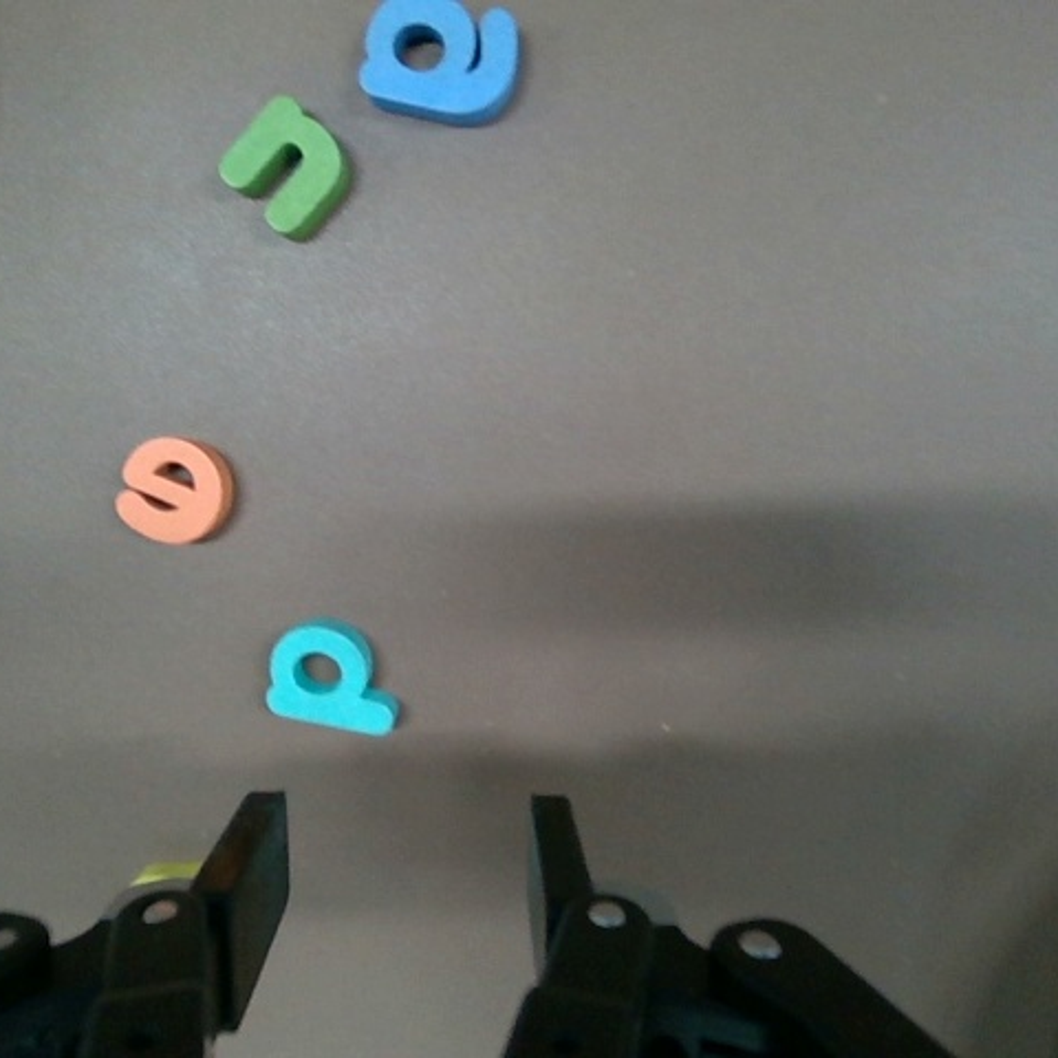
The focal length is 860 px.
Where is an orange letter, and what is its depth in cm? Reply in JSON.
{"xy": [170, 512], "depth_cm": 20.4}
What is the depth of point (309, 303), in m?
0.204
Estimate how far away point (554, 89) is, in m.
0.193
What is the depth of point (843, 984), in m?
0.100
